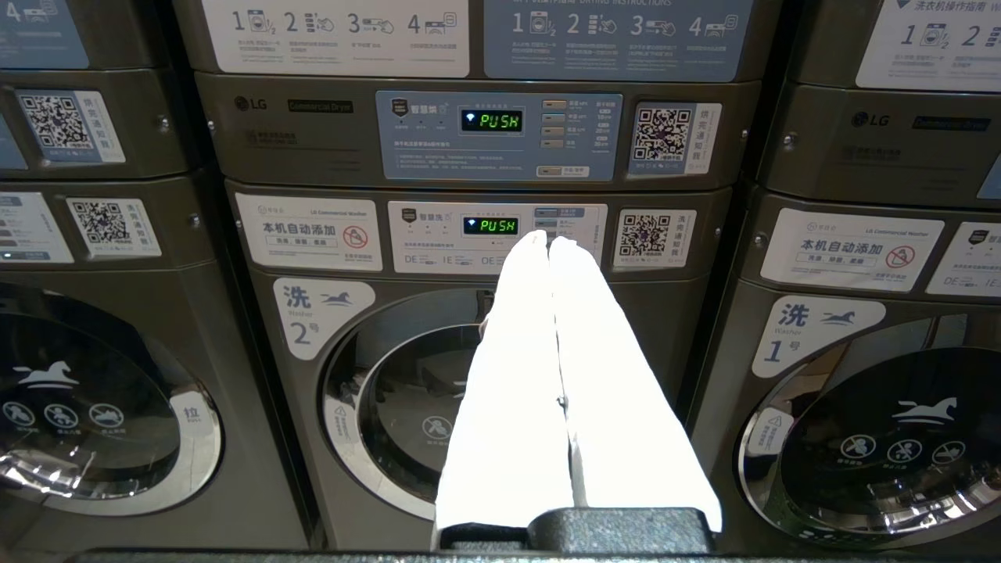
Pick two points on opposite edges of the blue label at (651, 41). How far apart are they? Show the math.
Real size ≈ 28.2 cm
Endpoints: (484, 41), (743, 41)
Size in pixels = 743 − 484 = 259 px
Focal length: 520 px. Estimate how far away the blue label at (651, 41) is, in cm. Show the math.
Distance = focal length × real size / size in pixels = 520 × 28.2 / 259 = 56.6 cm
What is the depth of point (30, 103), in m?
0.598
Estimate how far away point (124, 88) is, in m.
0.602
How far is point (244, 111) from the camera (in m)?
0.597
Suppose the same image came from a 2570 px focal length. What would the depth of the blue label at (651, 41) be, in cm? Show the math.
Distance = focal length × real size / size in pixels = 2570 × 28.2 / 259 = 279.8 cm
